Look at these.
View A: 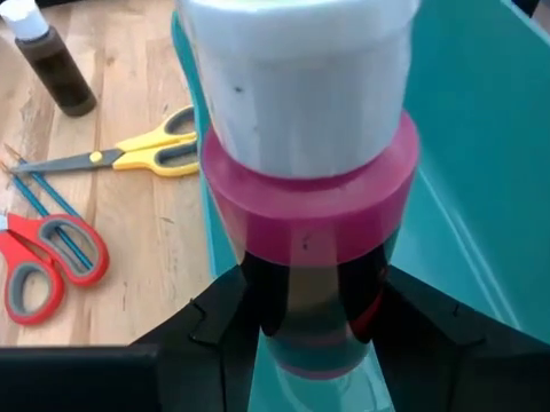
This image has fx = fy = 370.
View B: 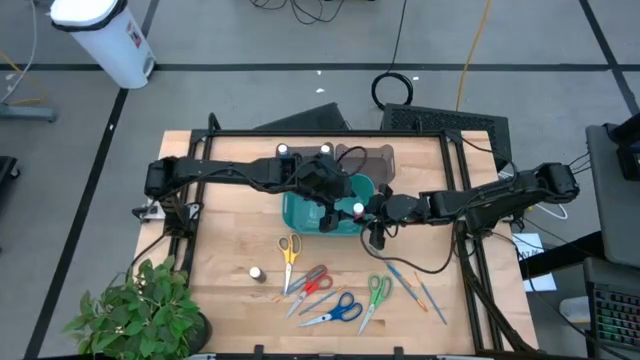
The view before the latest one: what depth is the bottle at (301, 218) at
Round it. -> 6 cm
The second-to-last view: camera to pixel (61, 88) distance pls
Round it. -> 33 cm
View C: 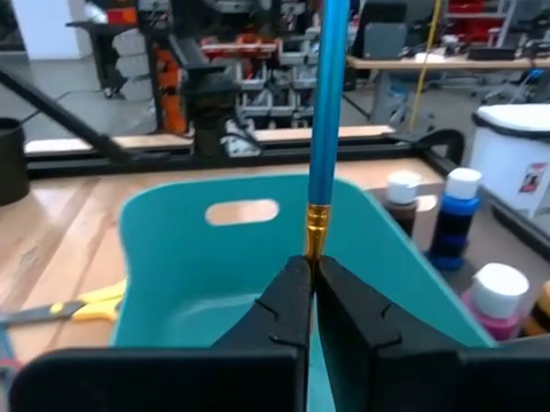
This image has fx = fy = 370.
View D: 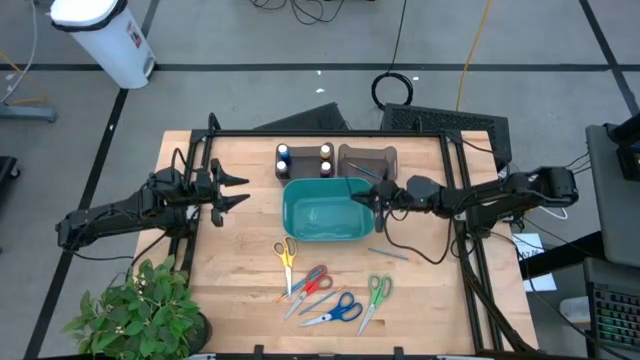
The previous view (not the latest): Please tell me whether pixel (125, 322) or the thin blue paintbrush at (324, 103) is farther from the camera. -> pixel (125, 322)
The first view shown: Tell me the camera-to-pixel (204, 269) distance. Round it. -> 26 cm
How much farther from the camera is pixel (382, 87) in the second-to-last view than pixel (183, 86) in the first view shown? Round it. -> 211 cm
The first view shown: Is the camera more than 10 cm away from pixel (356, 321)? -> no
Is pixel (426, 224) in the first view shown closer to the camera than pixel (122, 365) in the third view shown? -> no
